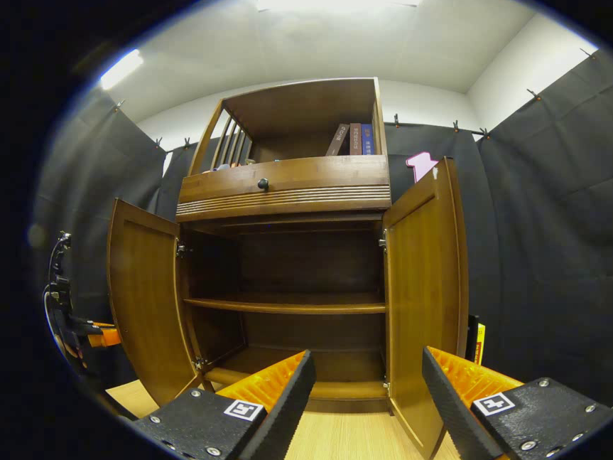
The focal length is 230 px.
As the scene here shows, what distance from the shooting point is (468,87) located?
173.2 centimetres

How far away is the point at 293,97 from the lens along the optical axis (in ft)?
2.490

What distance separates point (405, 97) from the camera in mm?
1991

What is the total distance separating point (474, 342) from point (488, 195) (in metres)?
1.135

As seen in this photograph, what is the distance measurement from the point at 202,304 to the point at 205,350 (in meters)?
0.228

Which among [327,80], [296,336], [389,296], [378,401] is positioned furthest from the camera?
[296,336]

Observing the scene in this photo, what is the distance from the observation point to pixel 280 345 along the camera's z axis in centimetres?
87.2

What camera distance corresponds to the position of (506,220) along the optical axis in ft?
2.697

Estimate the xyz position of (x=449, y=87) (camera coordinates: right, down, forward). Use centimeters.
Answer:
(159.7, -213.0, 190.7)

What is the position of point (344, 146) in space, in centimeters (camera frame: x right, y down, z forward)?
(12.7, -35.4, 79.0)

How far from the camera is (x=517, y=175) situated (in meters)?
0.738

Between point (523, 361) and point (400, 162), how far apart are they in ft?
4.336

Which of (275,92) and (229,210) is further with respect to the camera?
(275,92)

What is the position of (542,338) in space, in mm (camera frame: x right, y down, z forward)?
(930, 507, 433)

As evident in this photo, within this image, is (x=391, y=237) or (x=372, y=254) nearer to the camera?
(x=391, y=237)

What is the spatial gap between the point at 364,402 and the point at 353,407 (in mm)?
43

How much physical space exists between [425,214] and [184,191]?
1.932 feet

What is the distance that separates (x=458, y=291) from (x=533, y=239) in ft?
3.131

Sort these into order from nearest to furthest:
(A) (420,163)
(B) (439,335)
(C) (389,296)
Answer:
1. (B) (439,335)
2. (C) (389,296)
3. (A) (420,163)

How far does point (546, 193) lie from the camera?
1.752ft

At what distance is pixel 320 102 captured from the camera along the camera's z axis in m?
0.781

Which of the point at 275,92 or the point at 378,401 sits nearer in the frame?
the point at 378,401

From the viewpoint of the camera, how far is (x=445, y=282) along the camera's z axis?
19.1 centimetres
